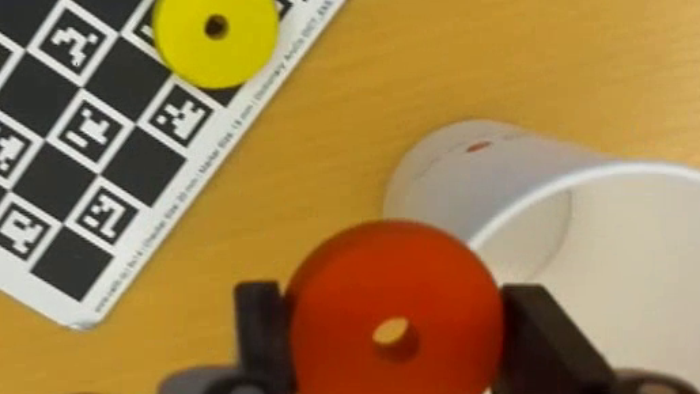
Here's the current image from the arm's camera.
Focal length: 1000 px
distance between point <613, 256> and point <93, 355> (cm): 17.1
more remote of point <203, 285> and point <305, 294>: point <203, 285>
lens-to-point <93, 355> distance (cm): 33.2
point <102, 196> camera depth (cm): 30.8
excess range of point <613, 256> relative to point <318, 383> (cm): 14.7
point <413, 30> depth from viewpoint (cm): 31.8
